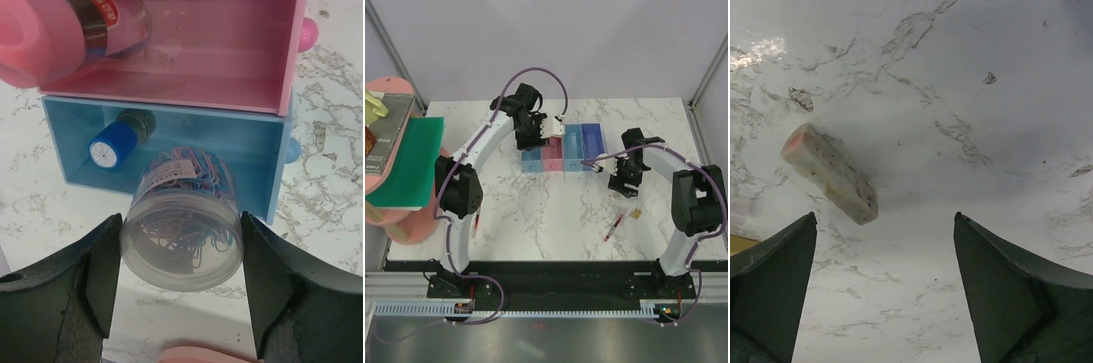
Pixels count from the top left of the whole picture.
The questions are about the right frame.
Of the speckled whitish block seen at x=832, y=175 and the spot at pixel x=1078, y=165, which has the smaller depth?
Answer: The speckled whitish block seen at x=832, y=175
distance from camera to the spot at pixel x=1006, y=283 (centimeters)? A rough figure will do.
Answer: About 9 centimeters
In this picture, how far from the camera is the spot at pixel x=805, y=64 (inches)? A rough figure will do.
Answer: About 5 inches
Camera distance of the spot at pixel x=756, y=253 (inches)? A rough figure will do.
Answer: About 4 inches
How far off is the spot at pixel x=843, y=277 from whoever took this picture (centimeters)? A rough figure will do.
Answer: About 21 centimeters
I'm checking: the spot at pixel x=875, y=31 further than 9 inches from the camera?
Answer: No
